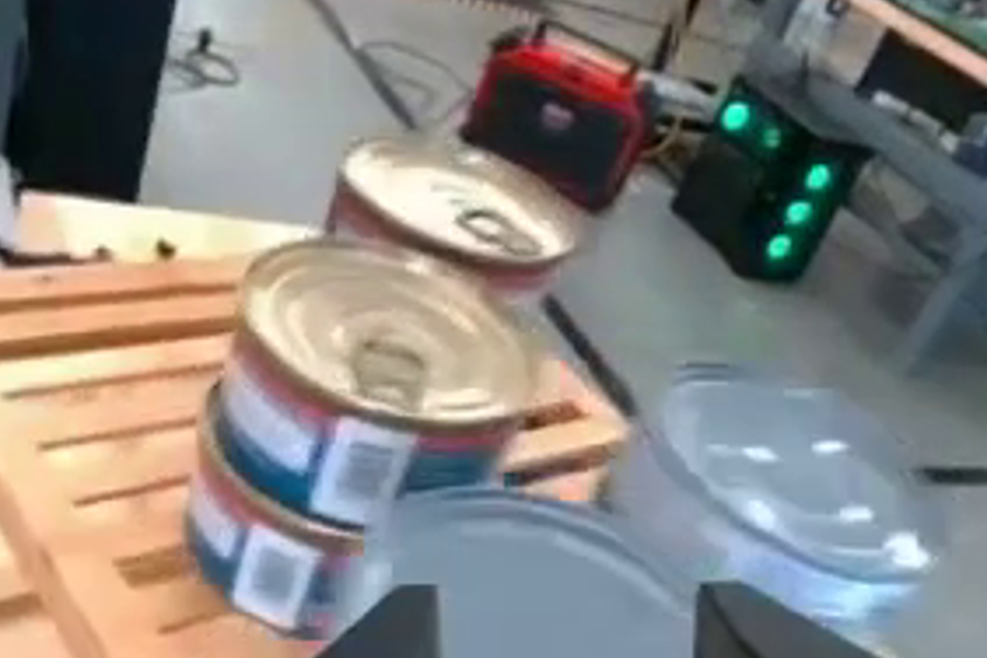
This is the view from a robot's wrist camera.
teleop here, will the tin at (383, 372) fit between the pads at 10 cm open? yes
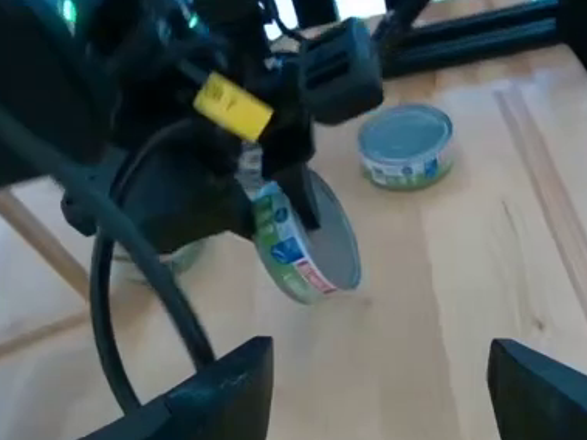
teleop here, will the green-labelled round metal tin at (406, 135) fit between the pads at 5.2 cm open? no
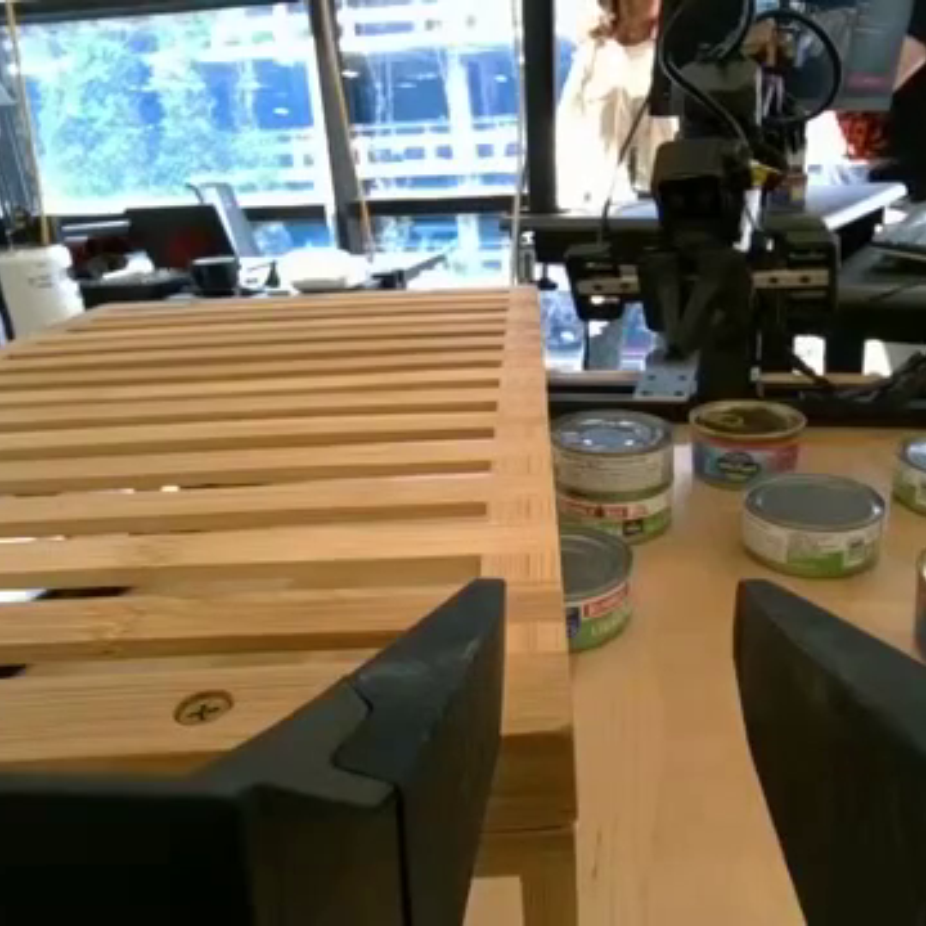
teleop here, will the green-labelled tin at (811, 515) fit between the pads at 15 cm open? yes
